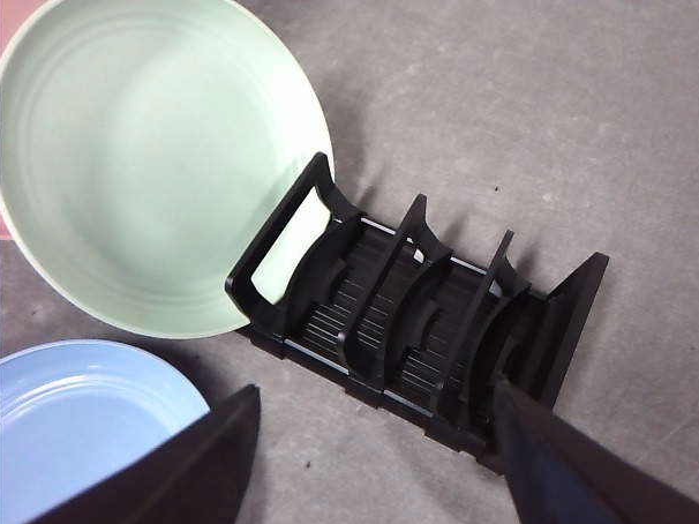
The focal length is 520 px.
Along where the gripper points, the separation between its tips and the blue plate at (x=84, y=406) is 16.8 cm.
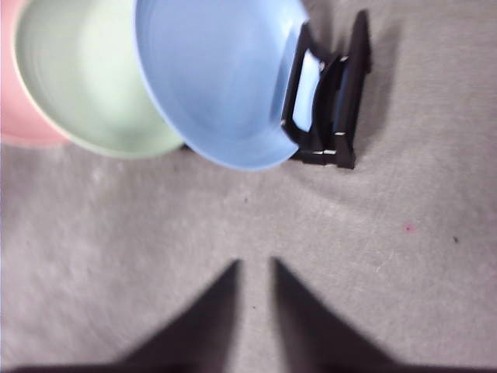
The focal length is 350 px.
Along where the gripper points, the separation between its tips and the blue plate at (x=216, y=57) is 23.0 cm.
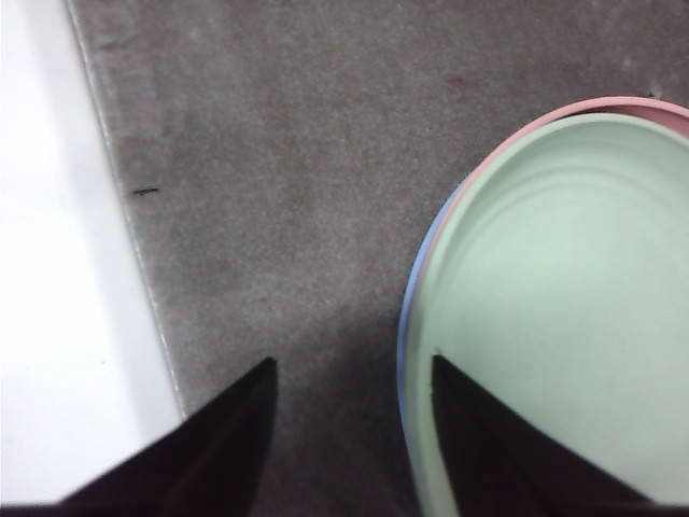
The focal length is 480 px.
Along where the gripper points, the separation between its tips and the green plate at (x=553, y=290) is 8.1 cm.
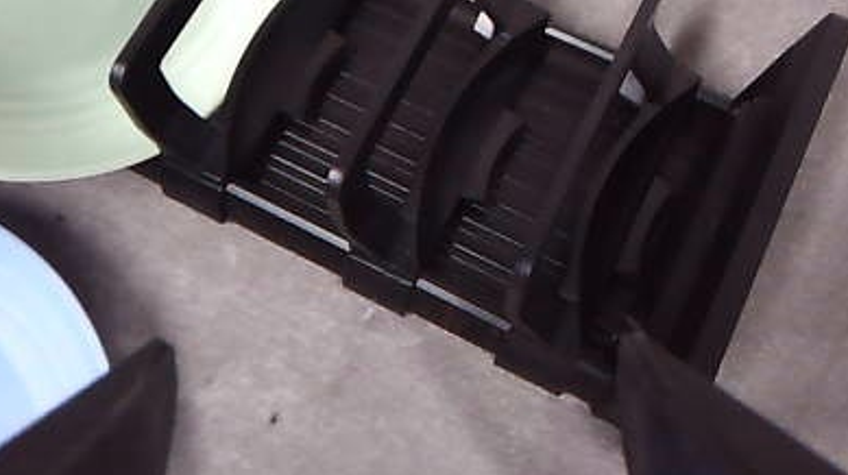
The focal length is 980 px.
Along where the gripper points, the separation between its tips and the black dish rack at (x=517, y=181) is 20.0 cm.
